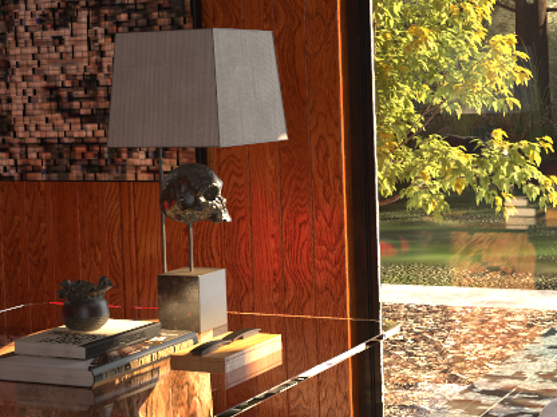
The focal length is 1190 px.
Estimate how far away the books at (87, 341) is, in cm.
259.5
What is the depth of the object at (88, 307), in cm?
260.6
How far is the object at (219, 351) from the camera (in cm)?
259.0
